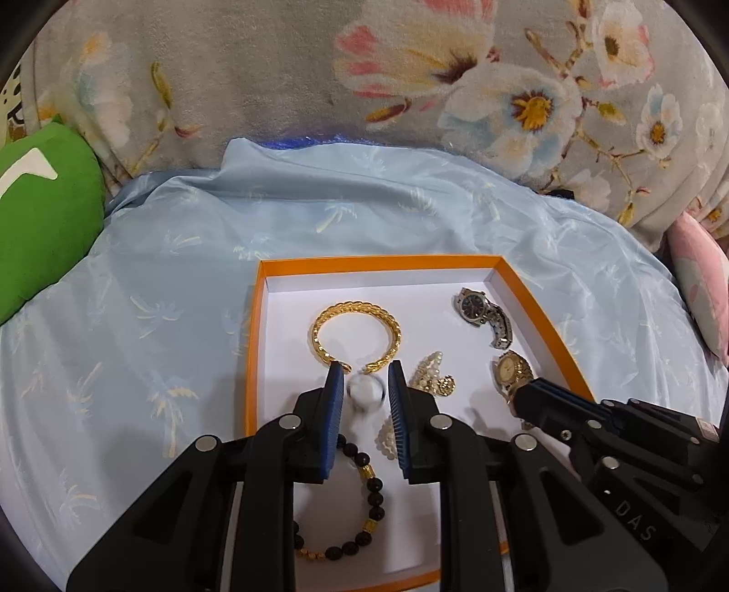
Relative to the camera, the spot at [133, 205] sits at a depth of 29.1 centimetres.
The distance from the camera to the spot at [557, 165] comes out to 34.1 centimetres.
The estimated distance from the spot at [133, 205] to the spot at [401, 146] is 39.4 centimetres.
Measured from the camera, the spot at [401, 146] is 32.4 centimetres away.
Seen from the camera, the spot at [177, 242] lies at a depth of 23.2 centimetres.
The distance from the camera to the spot at [450, 308] is 22.0 centimetres.
The 3D distance between the spot at [177, 242] and the spot at [557, 165] comes to 53.7 centimetres.
From the spot at [450, 308] to the spot at [466, 324] it is 2.0 centimetres.
